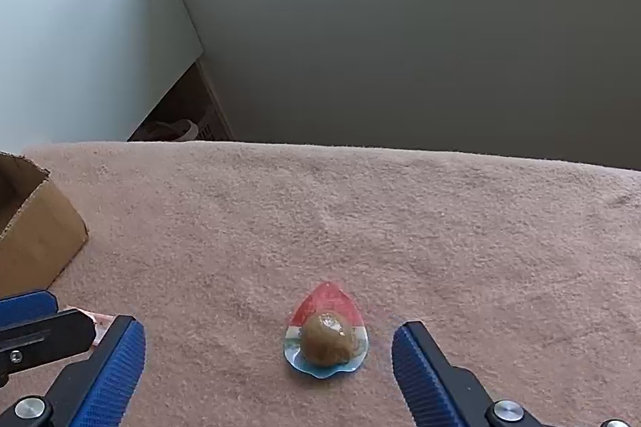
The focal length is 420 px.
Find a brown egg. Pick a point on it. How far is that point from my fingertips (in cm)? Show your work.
Where the fingertips would meet: pixel (268, 331), depth ≈ 12.9 cm
Brown egg: pixel (329, 343), depth ≈ 18.2 cm
Ahead = object depth − fingertip depth = 18.2 − 12.9 = 5.3 cm
Right of the fingertips ≈ 2.8 cm
Down from the fingertips ≈ 2.1 cm
Straight-line distance = √(ahead² + right² + down²) = √(5.3² + 2.8² + 2.1²) = 6.4 cm
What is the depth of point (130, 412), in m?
0.20
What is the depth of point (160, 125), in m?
0.83
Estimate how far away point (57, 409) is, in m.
0.07
